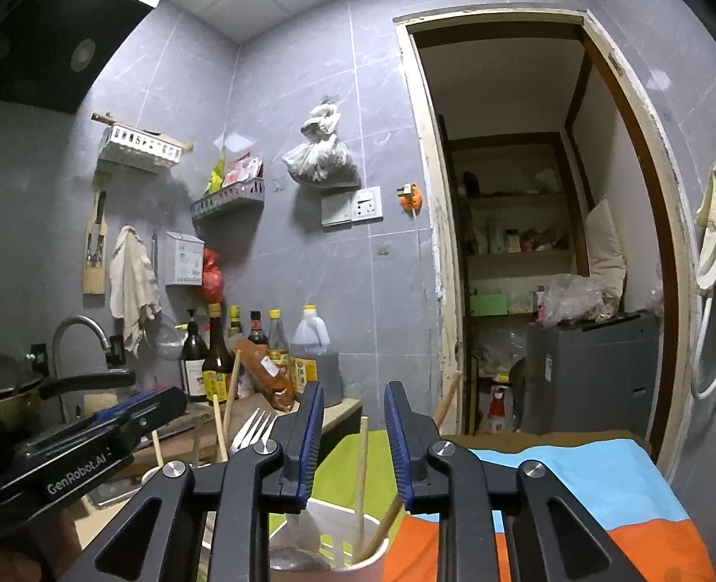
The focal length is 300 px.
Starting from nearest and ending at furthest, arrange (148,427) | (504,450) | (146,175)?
(148,427)
(504,450)
(146,175)

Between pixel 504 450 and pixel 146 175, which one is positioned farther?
pixel 146 175

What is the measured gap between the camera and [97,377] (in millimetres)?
291

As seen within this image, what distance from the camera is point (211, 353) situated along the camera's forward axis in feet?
2.31

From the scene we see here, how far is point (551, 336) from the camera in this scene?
0.94 m

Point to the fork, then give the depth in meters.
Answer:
(252, 428), 0.216 meters

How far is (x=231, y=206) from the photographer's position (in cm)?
87.3

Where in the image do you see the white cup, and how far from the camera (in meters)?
(348, 569), 0.096 meters

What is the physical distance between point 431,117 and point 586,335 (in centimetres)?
85.5

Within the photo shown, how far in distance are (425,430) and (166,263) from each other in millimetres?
915

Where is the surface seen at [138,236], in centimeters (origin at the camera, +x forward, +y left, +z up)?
(70.2, 63.2, 17.1)

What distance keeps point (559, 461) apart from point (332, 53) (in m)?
1.25

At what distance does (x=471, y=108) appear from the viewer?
1691 millimetres

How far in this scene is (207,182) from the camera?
0.96m

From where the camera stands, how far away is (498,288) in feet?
5.97

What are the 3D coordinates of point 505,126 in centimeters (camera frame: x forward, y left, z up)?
(168.4, -101.3, 114.6)

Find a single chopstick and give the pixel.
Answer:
[362,475]

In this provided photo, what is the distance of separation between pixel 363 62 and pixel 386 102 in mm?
214

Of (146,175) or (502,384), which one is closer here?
(146,175)

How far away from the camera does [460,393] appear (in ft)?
2.29
